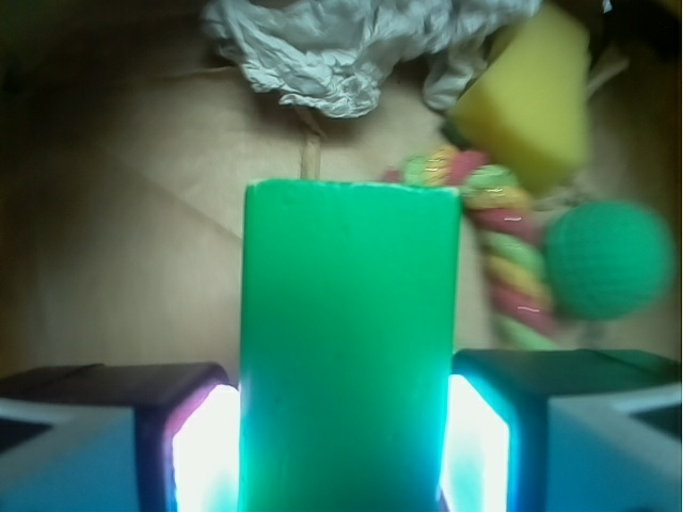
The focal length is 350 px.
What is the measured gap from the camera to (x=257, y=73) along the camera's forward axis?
95 millimetres

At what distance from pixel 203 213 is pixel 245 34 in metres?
0.053

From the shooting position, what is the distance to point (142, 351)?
0.105m

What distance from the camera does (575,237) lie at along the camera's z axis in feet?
0.354

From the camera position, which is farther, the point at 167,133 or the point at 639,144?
the point at 639,144

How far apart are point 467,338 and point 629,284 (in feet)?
0.173

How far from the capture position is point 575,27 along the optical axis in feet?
0.348

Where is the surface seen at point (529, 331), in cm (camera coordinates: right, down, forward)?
(7.1, 2.4, 11.9)

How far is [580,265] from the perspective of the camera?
10.6cm

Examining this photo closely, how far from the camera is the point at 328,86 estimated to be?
0.319 feet

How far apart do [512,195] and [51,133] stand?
0.152 m

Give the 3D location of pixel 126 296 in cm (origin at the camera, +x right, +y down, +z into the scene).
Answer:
(-6.1, 1.1, 10.6)

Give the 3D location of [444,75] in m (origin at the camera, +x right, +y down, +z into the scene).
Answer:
(0.040, -0.063, 0.116)

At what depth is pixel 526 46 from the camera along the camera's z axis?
10.2 cm

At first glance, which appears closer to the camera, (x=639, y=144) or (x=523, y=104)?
(x=523, y=104)

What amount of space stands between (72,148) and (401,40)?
10.6 cm

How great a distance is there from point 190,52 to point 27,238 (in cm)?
7.9

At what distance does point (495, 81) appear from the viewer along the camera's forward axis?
10.2 centimetres

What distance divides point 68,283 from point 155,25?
0.281ft

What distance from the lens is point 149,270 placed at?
0.354 ft

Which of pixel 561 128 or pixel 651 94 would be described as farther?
pixel 651 94
